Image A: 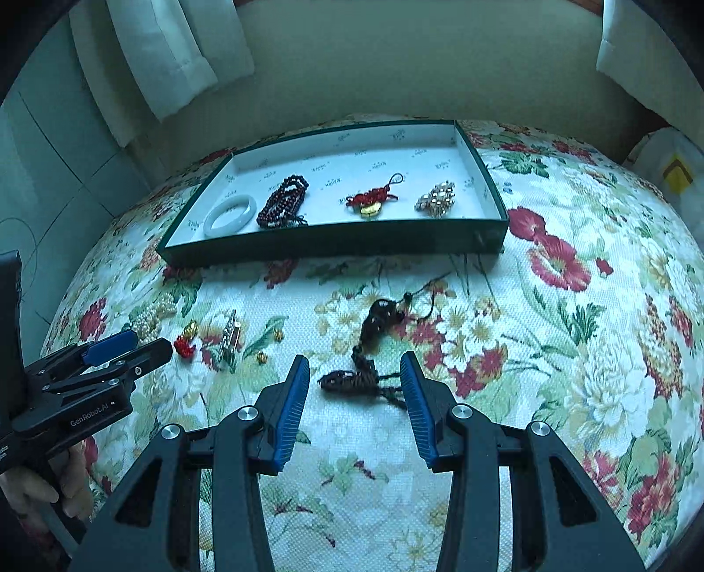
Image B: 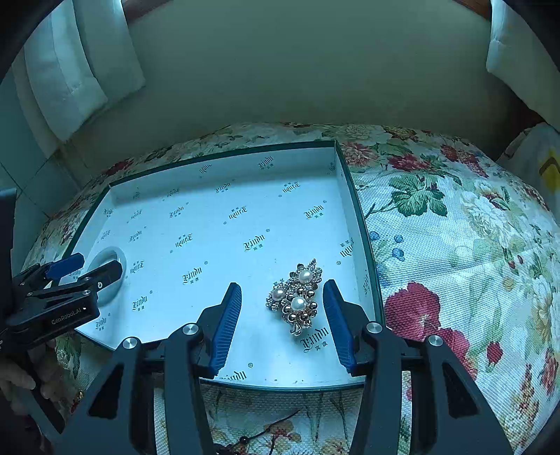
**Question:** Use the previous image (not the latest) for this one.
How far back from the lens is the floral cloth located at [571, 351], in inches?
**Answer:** 5

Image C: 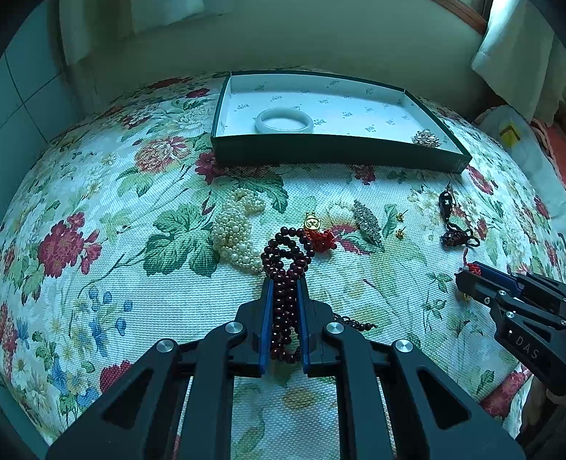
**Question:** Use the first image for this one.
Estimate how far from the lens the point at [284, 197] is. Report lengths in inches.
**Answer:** 11

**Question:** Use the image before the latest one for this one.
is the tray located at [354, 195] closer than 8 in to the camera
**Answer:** Yes

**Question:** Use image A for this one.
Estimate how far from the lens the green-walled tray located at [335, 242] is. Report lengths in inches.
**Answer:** 8

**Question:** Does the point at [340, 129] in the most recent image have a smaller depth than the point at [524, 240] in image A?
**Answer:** No

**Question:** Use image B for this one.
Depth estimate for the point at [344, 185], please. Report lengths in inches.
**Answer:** 7

